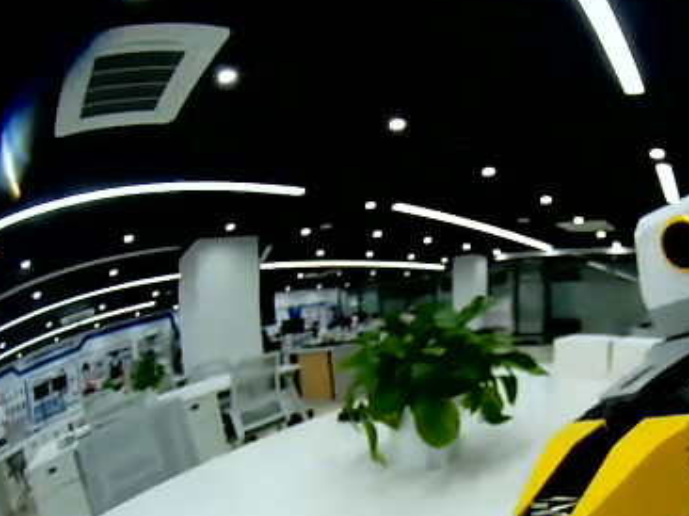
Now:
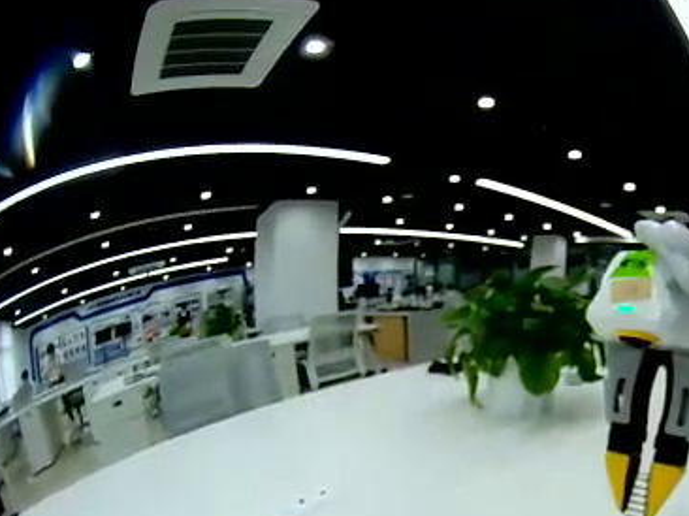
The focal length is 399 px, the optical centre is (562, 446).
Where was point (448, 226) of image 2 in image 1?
[369, 254]
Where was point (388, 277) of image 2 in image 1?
[313, 310]
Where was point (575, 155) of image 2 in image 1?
[489, 172]
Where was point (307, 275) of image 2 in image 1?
[231, 316]
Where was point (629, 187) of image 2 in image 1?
[546, 200]
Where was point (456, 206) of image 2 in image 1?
[374, 233]
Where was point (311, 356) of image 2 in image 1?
[235, 405]
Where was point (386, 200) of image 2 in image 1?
[305, 232]
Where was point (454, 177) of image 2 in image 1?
[370, 204]
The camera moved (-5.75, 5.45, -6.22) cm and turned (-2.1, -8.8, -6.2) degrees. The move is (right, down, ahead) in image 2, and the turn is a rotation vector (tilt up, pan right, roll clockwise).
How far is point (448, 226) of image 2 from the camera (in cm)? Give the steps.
Same point in image 1: (369, 254)
Lens distortion: too large to triangulate
Estimated depth ≈ 547.2 cm
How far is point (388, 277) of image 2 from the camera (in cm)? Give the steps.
Same point in image 1: (313, 310)
Lens distortion: too large to triangulate
Estimated depth ≈ 547.9 cm
